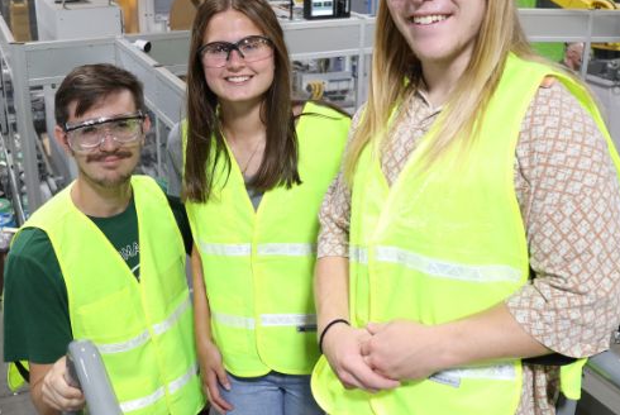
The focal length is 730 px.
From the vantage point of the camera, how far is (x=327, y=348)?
1.30m

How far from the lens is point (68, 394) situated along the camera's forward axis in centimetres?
140

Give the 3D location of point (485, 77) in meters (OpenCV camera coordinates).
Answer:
(0.27, -0.20, 1.11)

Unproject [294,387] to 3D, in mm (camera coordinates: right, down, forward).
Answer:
(-38, 420, 1732)

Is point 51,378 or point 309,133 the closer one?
point 51,378

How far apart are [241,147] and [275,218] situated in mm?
195

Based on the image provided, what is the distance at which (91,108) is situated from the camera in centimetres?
167

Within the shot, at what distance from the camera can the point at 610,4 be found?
644 centimetres

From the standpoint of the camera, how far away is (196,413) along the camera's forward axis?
1.88m

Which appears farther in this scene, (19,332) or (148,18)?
(148,18)

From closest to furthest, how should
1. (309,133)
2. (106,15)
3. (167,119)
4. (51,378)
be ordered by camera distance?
1. (51,378)
2. (309,133)
3. (167,119)
4. (106,15)

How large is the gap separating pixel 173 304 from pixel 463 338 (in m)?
0.91

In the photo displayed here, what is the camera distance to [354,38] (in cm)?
489

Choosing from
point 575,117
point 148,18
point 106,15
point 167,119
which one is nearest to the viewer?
point 575,117

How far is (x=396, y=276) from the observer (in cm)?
120

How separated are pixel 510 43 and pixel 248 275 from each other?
822mm

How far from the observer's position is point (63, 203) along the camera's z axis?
1.64 metres

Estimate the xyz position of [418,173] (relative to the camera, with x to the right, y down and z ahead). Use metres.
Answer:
(0.17, -0.05, 1.15)

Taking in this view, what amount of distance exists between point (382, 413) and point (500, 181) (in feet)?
1.51

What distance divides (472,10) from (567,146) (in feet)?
0.87

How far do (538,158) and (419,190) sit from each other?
190 mm

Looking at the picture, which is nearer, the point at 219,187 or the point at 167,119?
the point at 219,187

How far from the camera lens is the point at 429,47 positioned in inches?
45.6
